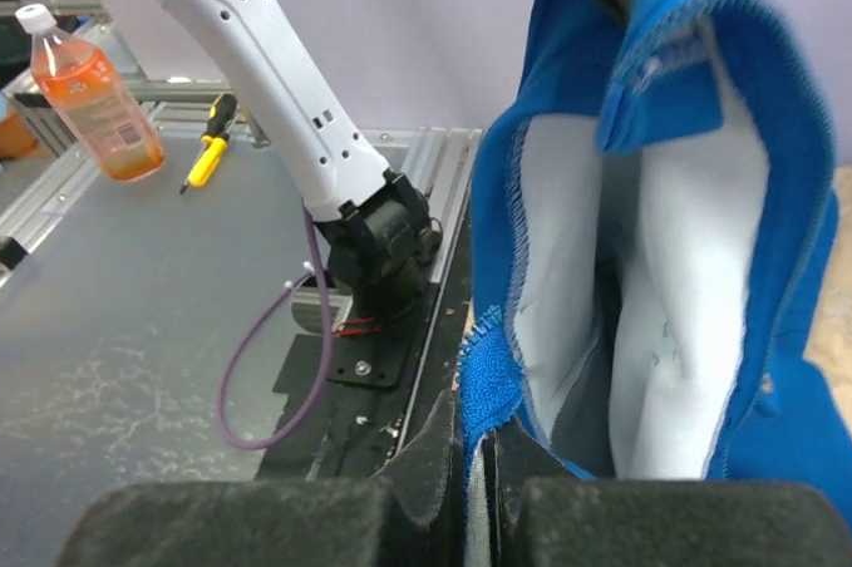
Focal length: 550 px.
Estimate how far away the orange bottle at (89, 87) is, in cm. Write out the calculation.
True size ~ 8.7 cm
Opposite edges: (57, 111), (115, 69)
Size in the image = sqrt((115 - 57)**2 + (111 - 69)**2) = 72 px
Depth = focal length * true size / size in the image = 550 * 8.7 / 72 = 66.5 cm
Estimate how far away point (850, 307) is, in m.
0.513
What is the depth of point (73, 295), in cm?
62.6
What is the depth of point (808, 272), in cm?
53.4
